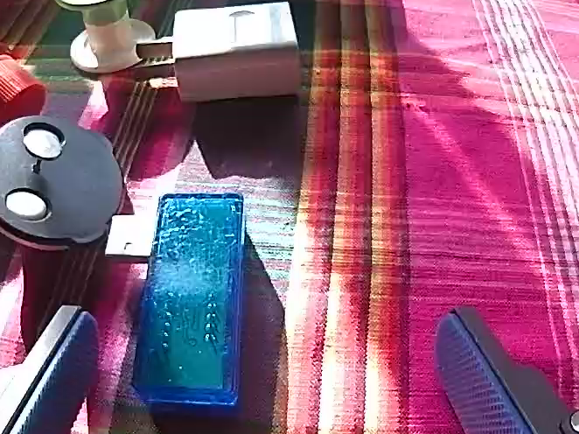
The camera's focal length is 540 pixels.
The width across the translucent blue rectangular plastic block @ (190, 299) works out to 22mm.
